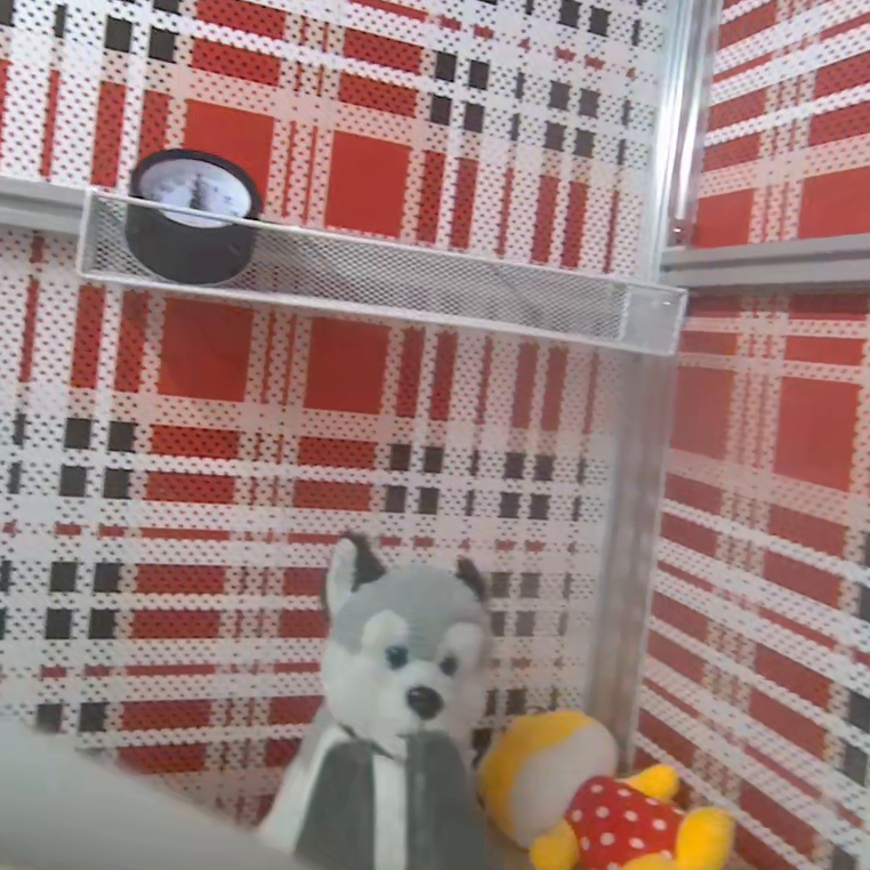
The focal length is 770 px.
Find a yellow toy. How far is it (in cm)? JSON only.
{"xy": [593, 820], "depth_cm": 56.6}
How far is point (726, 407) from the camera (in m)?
0.65
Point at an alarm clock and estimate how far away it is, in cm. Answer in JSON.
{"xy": [196, 249], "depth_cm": 49.5}
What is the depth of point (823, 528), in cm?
55.9
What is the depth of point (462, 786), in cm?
8.6
